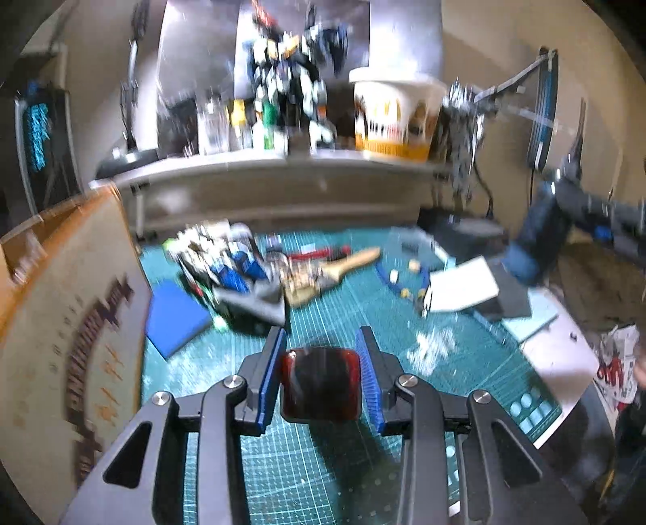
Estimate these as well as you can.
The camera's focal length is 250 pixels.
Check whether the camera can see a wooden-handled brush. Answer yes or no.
yes
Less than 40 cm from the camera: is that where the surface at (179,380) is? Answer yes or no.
yes
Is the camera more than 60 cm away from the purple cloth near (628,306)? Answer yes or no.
not in view
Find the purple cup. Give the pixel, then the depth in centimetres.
no purple cup in this image
